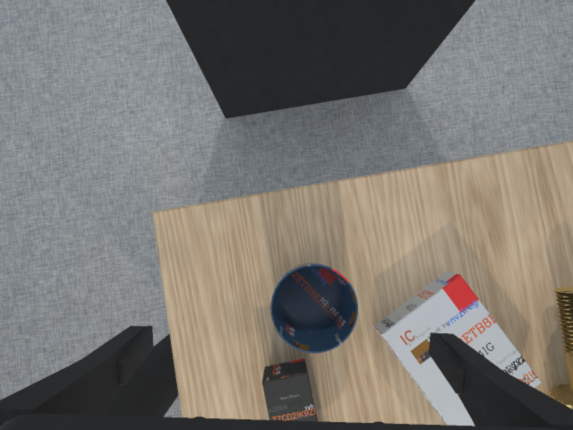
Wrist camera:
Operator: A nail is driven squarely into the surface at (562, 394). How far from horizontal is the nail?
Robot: 0°
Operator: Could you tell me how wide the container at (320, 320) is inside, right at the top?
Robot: 2.3 in
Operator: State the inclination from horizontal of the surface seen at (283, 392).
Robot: 0°
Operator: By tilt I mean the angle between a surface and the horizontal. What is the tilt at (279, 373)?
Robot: 90°
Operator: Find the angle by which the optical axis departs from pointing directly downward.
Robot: 4°
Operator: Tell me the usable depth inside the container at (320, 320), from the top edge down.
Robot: 1.8 in
